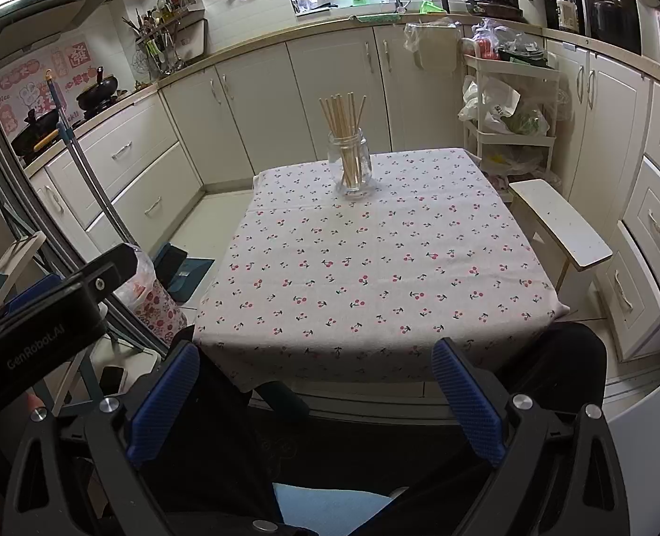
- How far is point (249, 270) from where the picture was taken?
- About 461mm.
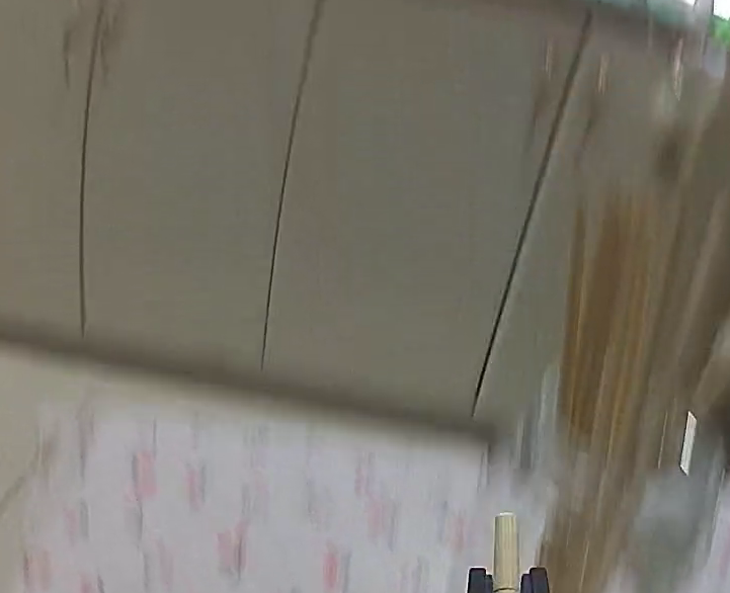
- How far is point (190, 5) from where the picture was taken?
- About 872mm.
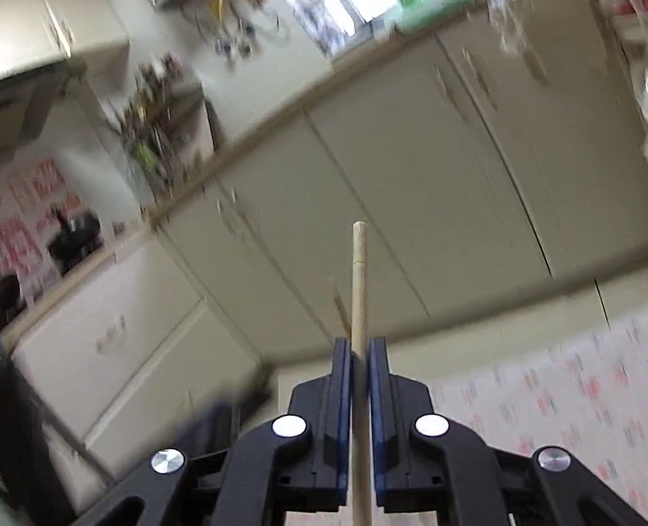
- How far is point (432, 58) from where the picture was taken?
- About 731mm.
